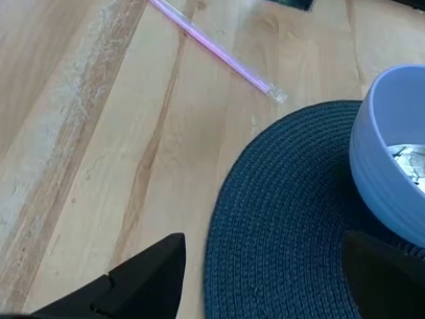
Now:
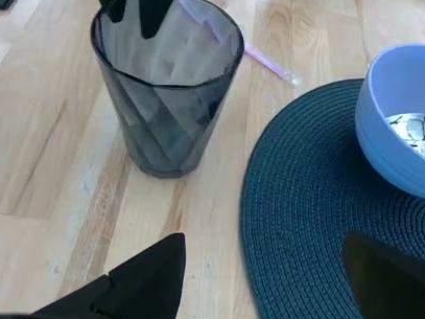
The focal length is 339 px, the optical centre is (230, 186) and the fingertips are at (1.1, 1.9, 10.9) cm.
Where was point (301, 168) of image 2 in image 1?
[282, 204]
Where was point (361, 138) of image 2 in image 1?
[355, 169]
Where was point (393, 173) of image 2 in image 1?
[390, 214]
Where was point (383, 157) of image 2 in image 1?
[380, 194]
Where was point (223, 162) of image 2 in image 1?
[187, 196]
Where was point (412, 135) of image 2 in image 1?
[415, 170]
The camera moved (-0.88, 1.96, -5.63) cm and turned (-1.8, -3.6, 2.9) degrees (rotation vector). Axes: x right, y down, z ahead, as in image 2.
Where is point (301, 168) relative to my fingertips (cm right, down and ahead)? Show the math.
Match in image 1: (282, 204)
Lens distortion: small
Without the rotation = (282, 204) rotated by (1.8, 3.6, -2.9) degrees = (305, 190)
Shift in y = 190 − 168 = 22 px
Pixels from centre = 190 − 186 = 4 px
Depth = (focal length × move down − pixels from centre × move ahead) ÷ shift = (339 × 1.96 − 4 × (-5.63)) ÷ 22 = (664.44 − (-22.52)) ÷ 22 = 686.96 ÷ 22 = 31.2 cm
Right of the camera = (x − centre x) × depth ÷ focal length = (301 − 230) × 31.2 ÷ 339 = 6.5 cm
Down from the camera = (y − centre y) × depth ÷ focal length = (168 − 186) × 31.2 ÷ 339 = -1.7 cm
From the fingertips = (right, down, depth) − fingertips = (6.5, -1.7, 31.2) − (1.1, 1.9, 10.9) = (5.4, -3.6, 20.3) cm
Is that point where the fingertips would close? no
